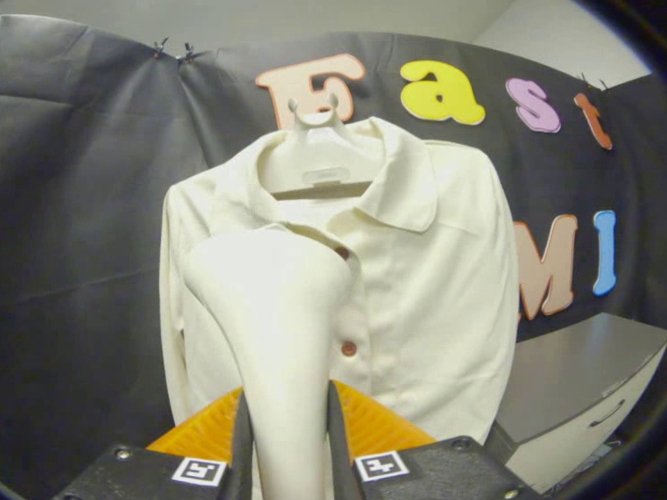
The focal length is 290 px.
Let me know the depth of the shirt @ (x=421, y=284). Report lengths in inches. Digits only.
10.4
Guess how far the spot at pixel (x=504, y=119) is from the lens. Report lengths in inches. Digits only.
24.8
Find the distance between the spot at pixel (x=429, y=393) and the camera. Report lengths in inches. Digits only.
9.9
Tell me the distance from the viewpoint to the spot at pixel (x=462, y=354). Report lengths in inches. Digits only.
10.0
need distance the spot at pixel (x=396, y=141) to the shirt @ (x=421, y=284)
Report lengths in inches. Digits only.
6.5
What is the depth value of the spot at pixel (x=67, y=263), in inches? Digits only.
12.3
